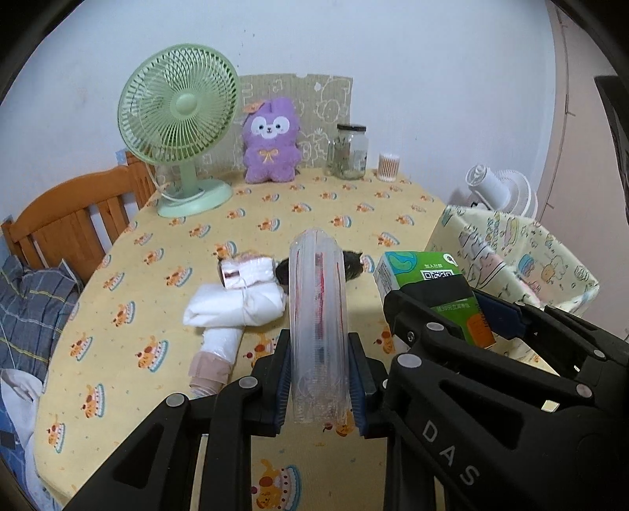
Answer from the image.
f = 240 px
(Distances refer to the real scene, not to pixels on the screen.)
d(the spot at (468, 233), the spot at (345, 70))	586 mm
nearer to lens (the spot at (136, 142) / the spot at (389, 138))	The spot at (136, 142)
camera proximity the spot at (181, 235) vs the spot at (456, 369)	The spot at (456, 369)
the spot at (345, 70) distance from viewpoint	472 mm
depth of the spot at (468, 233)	183 mm
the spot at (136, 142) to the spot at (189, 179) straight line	173 mm
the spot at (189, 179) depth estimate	422 mm
